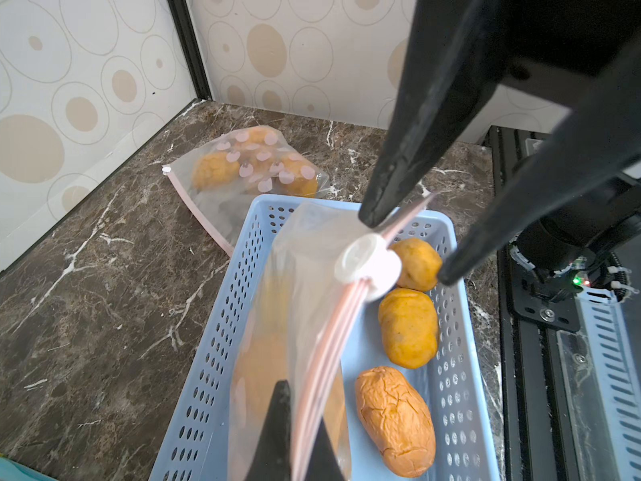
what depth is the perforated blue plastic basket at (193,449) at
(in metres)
about 0.253 metres

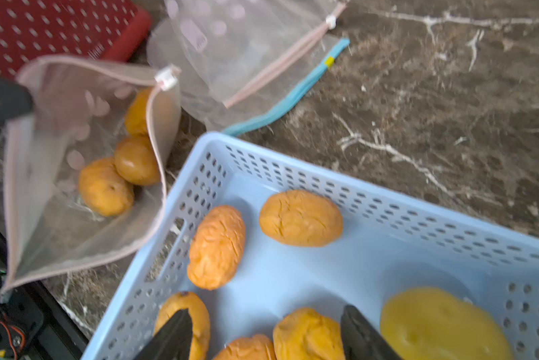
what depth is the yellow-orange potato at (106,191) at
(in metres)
about 0.285 metres

